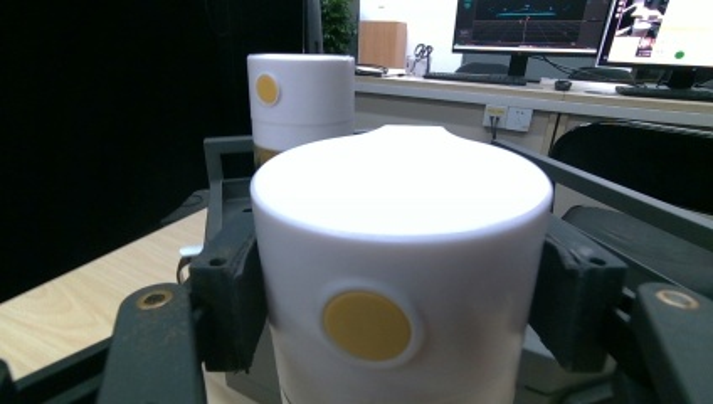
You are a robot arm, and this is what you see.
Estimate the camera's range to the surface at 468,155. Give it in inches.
3.2
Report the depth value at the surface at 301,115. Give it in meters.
0.197
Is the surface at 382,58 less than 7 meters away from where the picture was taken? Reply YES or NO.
YES
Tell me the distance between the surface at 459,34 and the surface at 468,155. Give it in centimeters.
187.9
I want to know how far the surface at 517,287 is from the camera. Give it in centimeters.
6.7
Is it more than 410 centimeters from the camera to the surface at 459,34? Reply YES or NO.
NO
